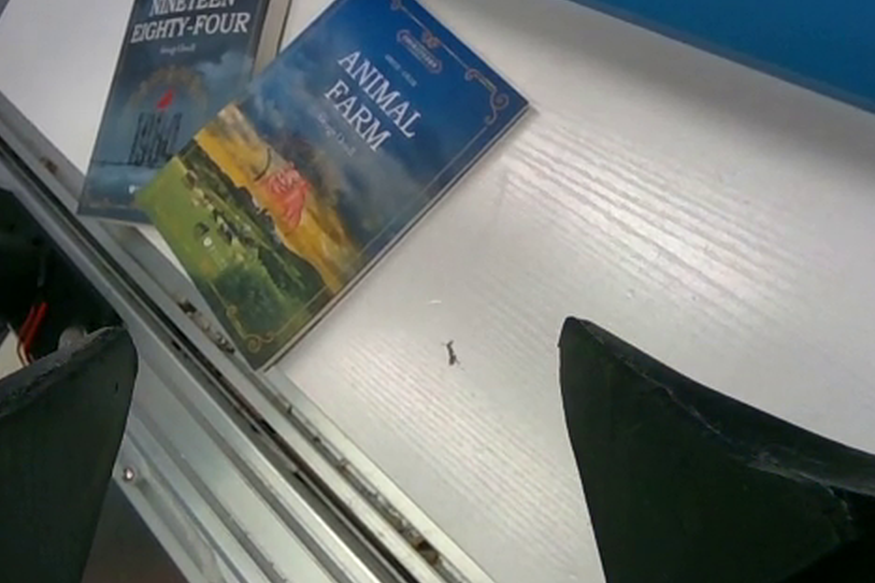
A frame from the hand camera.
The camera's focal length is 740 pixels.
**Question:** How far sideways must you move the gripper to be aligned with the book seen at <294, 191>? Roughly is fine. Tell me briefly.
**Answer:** For the book seen at <294, 191>: 4cm to the left.

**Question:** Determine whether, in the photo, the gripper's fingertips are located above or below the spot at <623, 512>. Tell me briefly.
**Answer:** In the photo, the gripper's fingertips are above the spot at <623, 512>.

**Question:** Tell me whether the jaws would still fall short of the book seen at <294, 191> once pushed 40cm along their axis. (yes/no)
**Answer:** No.

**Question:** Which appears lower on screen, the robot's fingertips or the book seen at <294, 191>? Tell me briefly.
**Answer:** The robot's fingertips are lower in the image.

